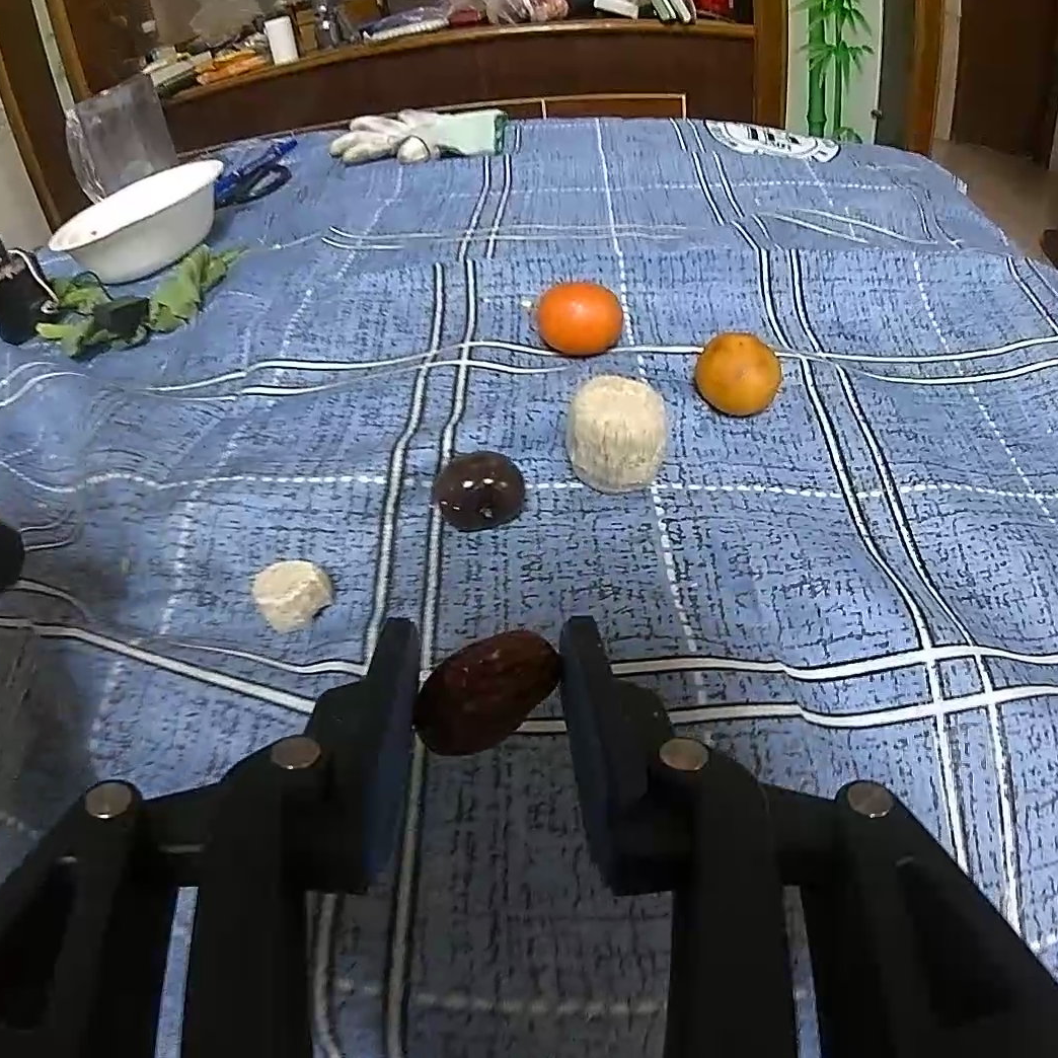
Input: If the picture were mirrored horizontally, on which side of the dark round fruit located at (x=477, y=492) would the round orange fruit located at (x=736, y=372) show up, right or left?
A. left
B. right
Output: A. left
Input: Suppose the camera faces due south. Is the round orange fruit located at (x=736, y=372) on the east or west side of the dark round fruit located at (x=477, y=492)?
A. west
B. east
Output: A. west
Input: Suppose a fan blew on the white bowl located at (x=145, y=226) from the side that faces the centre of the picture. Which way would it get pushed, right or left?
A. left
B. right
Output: A. left
